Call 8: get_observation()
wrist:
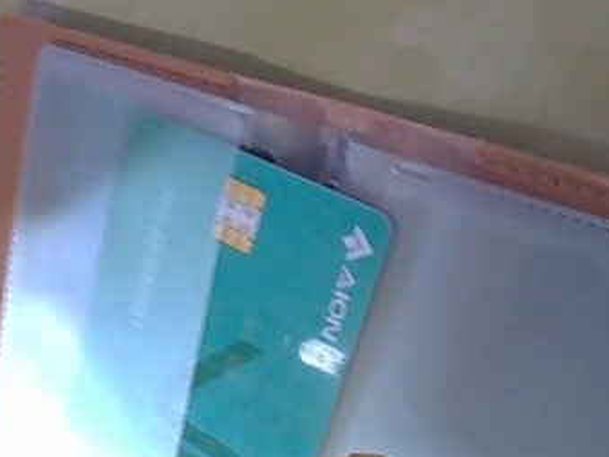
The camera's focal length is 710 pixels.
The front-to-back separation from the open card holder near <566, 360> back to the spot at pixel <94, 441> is 2 inches.
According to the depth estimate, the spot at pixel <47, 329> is 6 inches from the camera.
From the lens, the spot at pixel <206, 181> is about 5 inches away.
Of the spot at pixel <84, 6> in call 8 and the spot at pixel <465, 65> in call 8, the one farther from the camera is the spot at pixel <84, 6> in call 8.
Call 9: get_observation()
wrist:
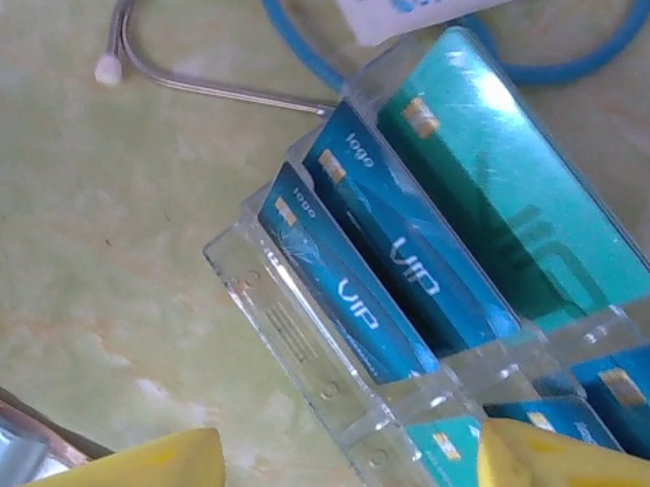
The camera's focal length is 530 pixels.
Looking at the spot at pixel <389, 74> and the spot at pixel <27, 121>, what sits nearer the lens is the spot at pixel <389, 74>.
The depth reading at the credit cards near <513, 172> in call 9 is 6 inches.
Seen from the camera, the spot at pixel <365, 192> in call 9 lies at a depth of 7 inches.
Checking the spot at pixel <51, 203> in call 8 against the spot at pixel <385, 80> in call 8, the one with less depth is the spot at pixel <385, 80> in call 8.
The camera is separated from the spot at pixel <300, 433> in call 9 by 9 inches.
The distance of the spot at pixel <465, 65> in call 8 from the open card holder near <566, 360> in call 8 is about 2 inches.
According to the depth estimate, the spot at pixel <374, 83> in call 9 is 6 inches from the camera.
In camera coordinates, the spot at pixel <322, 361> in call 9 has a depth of 9 inches.
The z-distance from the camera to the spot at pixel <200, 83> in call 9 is 10 inches.
